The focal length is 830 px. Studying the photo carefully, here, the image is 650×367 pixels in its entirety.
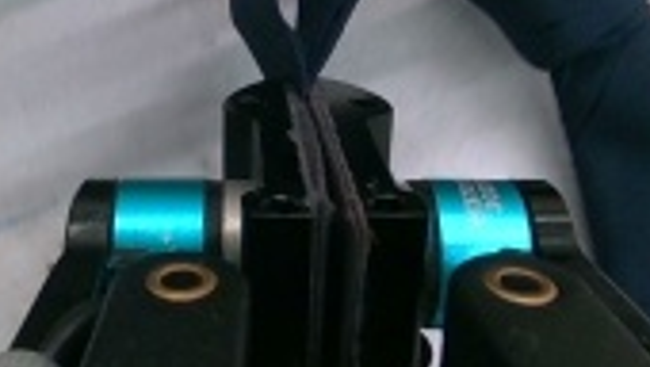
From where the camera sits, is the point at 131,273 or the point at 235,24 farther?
the point at 235,24

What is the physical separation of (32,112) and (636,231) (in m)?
0.09

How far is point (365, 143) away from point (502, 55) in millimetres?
56

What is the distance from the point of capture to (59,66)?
0.13 meters

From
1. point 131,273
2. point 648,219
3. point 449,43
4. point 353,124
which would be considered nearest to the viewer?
point 131,273

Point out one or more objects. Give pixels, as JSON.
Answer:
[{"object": "bow tie", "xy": [590, 63]}]

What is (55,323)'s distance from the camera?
0.07 m

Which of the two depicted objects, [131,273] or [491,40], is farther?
[491,40]

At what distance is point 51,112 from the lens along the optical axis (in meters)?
0.13

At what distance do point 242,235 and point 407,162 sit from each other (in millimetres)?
57

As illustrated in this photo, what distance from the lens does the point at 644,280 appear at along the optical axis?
0.11 meters

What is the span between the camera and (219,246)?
0.09 meters

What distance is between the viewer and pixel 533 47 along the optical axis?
0.13 metres

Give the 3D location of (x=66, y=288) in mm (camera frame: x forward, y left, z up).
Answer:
(80, 25, -10)

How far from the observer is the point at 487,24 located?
0.460 feet

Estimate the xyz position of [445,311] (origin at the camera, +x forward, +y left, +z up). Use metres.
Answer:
(0.080, -0.011, -0.012)

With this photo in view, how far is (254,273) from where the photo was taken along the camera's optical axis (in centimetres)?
8.4

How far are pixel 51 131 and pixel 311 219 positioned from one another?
0.06 m
